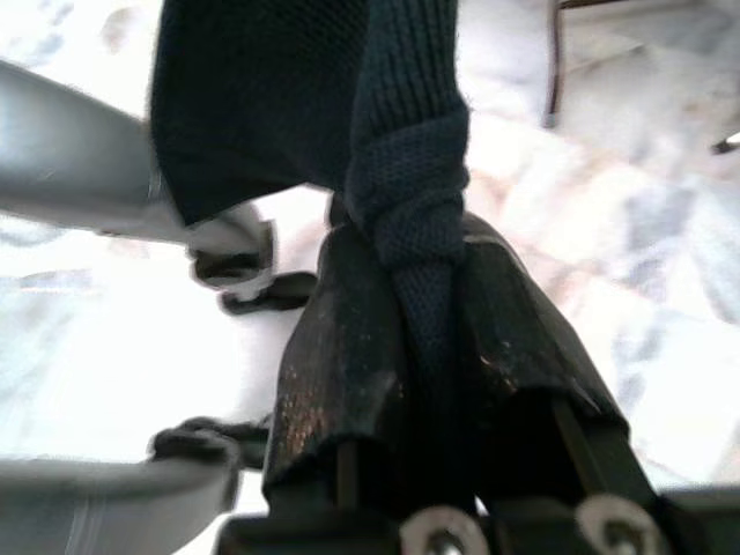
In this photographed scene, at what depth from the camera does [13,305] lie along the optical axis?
2.776 ft

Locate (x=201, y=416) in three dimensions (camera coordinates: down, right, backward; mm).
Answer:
(237, -276, -763)

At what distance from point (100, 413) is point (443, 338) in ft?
2.899

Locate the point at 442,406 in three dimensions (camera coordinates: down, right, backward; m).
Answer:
(0.018, 0.009, -0.061)

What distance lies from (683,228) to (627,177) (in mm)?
142

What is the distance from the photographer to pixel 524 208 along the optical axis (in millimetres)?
908

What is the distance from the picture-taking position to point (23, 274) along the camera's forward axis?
86.2cm

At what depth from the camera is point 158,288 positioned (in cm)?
84.5

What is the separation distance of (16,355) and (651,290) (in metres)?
1.150

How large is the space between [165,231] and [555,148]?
81.2 cm

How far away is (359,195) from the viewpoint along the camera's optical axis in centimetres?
6.8

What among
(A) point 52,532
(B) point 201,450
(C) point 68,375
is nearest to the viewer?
(A) point 52,532

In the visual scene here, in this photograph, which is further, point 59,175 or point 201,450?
point 201,450

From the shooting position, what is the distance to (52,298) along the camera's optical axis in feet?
2.776

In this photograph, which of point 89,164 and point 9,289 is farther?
point 9,289

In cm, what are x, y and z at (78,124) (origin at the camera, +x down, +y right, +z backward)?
(-8.8, -17.3, -27.5)

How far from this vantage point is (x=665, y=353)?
825 millimetres

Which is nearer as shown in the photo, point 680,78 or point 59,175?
point 59,175

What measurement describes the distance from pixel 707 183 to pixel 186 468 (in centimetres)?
102.8

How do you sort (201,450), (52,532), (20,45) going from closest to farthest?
(52,532) → (201,450) → (20,45)

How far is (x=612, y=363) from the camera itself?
32.34 inches

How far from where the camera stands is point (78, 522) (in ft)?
0.842

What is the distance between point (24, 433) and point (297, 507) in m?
0.932
